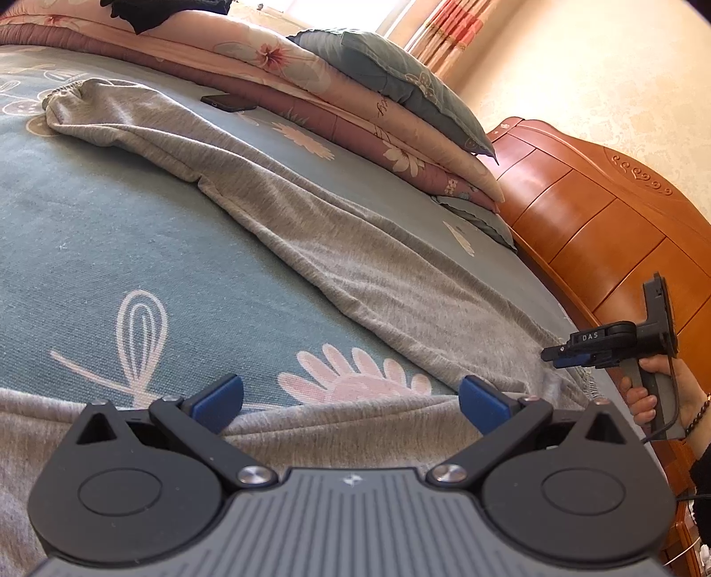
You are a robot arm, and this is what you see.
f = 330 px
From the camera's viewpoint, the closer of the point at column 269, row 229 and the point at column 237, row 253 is the point at column 237, row 253.
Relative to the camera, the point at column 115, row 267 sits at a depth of 14.7cm.
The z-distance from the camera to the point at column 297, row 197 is 30.4cm.
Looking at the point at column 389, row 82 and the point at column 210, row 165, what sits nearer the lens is the point at column 210, row 165.
